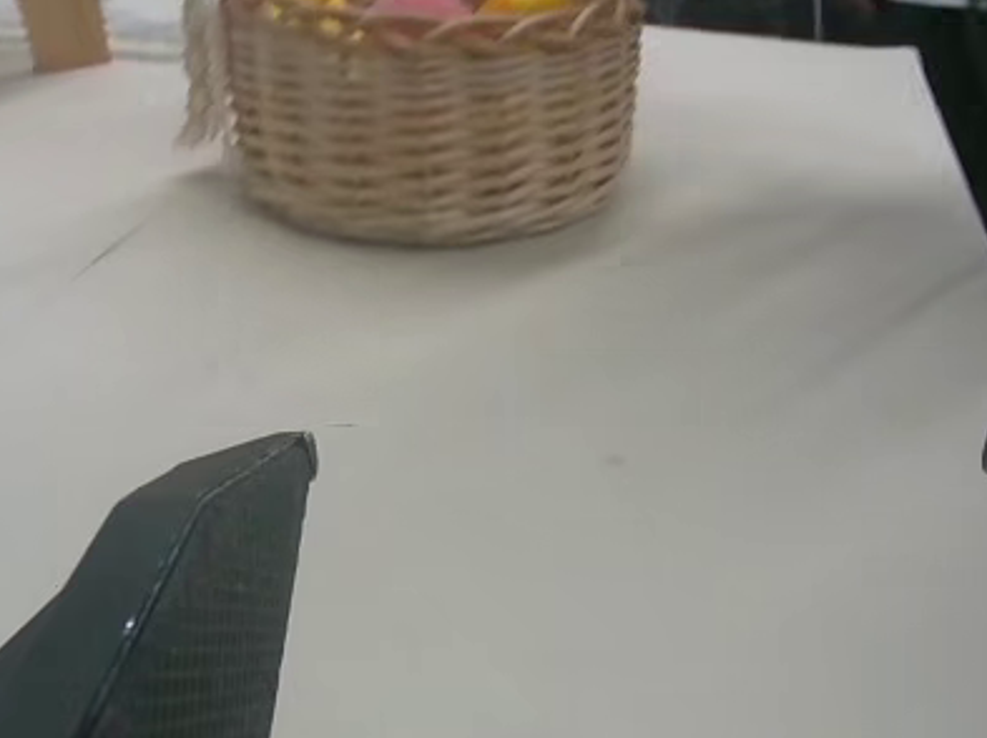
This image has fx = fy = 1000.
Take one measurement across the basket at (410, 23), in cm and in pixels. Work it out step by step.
True size ≈ 20.2 cm
Opposite edges: (186, 0), (638, 48)
Size in pixels = √((638 − 186)² + (48 − 0)²) = 455 px
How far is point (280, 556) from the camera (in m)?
0.091
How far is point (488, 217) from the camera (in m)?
0.426
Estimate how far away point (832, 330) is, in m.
0.403
